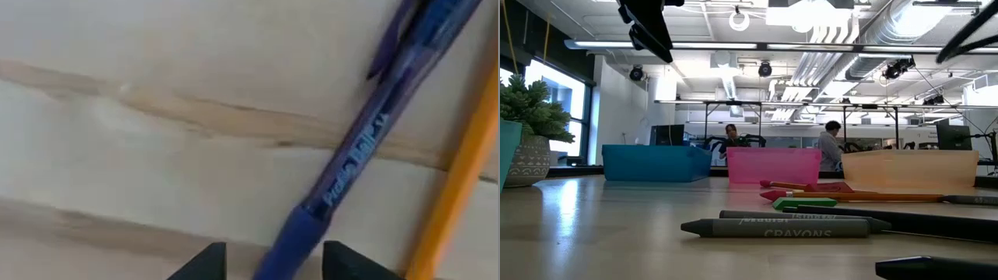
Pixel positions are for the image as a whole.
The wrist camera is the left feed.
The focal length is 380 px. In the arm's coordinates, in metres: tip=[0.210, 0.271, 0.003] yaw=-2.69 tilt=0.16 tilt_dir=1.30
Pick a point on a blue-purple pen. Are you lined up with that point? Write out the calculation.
Blue-purple pen: pixel (358, 157)
Spot straight below the gripper: (281, 244)
Gap right in the image: about 0.020 m
Gap up in the image: about 0.029 m
Image right, in the arm's axes = (cos(yaw), sin(yaw)) = (cos(-2.69), sin(-2.69)) = (-0.900, -0.436)
Image up, in the arm's axes = (-sin(yaw), cos(yaw)) = (0.436, -0.900)
Move = gap right * image right + gap up * image up = 0.020 * (-0.900, -0.436) + 0.029 * (0.436, -0.900) = (-0.005, -0.035) m
Target = tip + move = (0.210, 0.271) + (-0.005, -0.035) = (0.205, 0.236) m
Length of the move = sqrt((-0.005)^2 + (-0.035)^2) = 0.035 m
Lined up (within 0.02 m)? 0.035 >= 0.02, so no
